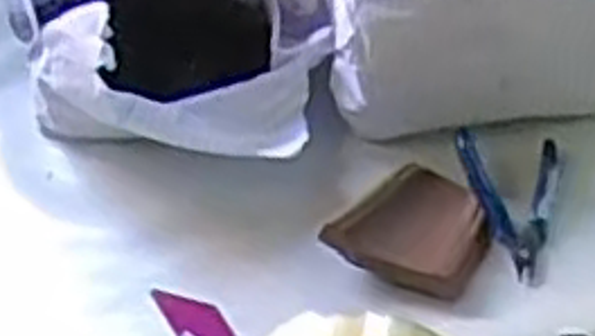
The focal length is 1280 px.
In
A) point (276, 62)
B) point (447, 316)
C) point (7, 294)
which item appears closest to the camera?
point (447, 316)

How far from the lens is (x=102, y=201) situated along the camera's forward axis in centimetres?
87.6

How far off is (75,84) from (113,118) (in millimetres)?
39

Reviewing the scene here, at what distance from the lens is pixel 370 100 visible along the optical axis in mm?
864

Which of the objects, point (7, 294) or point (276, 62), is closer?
point (7, 294)

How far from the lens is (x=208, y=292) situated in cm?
78.2

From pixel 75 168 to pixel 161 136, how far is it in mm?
95

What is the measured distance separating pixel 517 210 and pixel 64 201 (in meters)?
0.310

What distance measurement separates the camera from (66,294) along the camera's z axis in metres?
0.792

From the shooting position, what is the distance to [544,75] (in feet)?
2.813

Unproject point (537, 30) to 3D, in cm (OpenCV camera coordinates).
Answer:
(15.8, -9.0, 83.5)

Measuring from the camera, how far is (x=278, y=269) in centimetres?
77.4

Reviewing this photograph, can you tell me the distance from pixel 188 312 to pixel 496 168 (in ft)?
0.712

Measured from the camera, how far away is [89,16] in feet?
2.794

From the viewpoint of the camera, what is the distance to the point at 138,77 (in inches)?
32.63

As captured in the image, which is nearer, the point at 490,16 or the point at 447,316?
the point at 447,316

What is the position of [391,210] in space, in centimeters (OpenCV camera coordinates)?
(5.7, 2.6, 77.9)

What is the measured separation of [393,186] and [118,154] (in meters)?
0.206

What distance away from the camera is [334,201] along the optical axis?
85.7 cm

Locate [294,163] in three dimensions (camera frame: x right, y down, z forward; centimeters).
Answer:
(-0.2, -0.3, 84.2)

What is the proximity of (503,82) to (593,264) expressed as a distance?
0.506ft

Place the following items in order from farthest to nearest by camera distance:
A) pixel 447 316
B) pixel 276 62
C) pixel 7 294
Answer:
pixel 276 62, pixel 7 294, pixel 447 316
